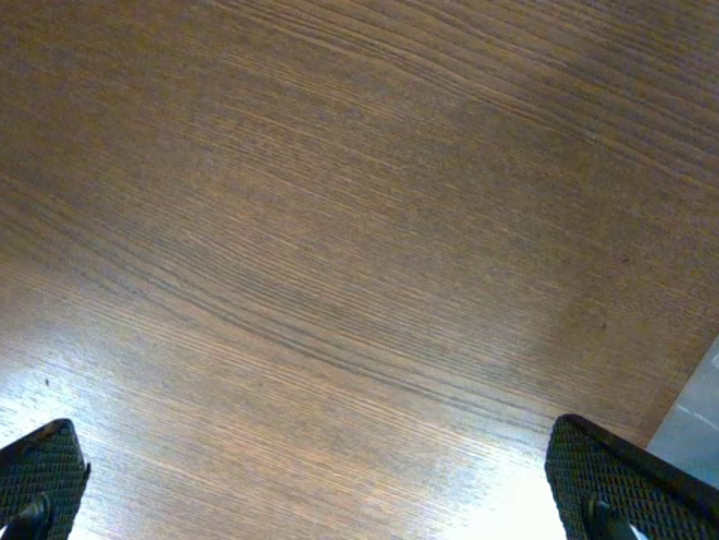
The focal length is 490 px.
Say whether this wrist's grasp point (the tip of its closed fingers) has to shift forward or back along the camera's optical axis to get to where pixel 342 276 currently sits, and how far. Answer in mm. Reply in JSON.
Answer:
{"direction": "forward", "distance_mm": 177}

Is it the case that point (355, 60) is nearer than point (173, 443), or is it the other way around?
point (355, 60)

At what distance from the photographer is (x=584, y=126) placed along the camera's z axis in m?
0.255

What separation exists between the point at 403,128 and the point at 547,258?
0.104 metres

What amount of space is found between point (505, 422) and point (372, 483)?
0.089m

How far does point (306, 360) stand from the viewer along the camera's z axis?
0.283m

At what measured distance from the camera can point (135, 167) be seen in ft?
0.847

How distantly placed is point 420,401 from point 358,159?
0.143 meters

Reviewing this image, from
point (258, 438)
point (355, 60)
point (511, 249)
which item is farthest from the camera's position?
point (258, 438)

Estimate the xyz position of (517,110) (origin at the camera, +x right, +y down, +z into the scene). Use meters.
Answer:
(0.079, -0.081, 0.253)

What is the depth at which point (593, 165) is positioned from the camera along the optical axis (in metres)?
0.259

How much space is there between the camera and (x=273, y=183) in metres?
0.261

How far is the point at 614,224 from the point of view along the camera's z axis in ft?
0.871

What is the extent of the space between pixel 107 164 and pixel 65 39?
67 millimetres

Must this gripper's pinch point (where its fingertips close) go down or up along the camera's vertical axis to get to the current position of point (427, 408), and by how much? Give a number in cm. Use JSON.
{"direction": "down", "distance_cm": 4.7}

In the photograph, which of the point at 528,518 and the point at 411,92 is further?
the point at 528,518

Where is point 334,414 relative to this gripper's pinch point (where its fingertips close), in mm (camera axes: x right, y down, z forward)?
(-7, 52, 196)

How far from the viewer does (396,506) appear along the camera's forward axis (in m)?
0.304

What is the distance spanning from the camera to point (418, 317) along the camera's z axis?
0.909 feet

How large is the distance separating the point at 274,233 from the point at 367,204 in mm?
53

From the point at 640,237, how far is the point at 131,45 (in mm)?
286

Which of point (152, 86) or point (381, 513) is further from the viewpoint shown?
point (381, 513)

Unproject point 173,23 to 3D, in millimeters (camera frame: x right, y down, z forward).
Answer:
(-96, -127, 243)

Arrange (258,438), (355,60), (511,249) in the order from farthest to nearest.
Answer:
(258,438), (511,249), (355,60)

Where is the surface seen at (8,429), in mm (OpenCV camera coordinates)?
(-227, 103, 294)

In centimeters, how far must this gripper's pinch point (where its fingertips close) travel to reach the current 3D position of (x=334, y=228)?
18.0

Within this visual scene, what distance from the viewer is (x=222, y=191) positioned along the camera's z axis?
0.261 meters
